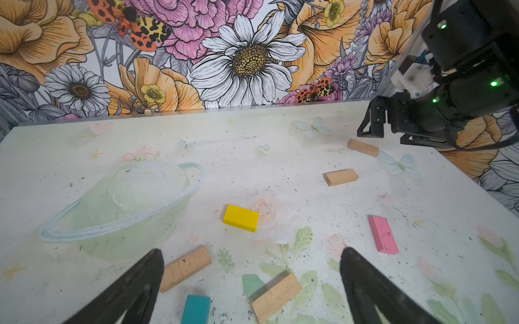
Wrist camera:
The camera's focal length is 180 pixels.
**Question:** Using a camera-centered coordinate system with x forward, y left, z up, where is the tan bar, in mm?
**Answer:** (273, 101, -157)

